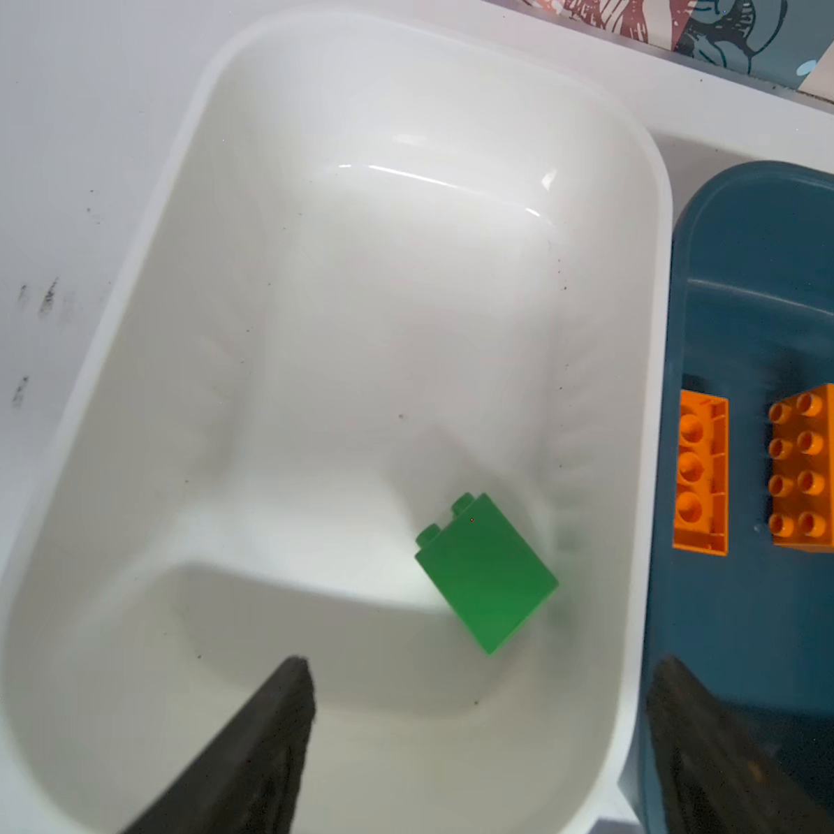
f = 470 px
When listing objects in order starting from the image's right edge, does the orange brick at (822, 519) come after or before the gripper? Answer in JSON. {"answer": "before"}
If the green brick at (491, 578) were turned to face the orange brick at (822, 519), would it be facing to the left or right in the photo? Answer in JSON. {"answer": "right"}
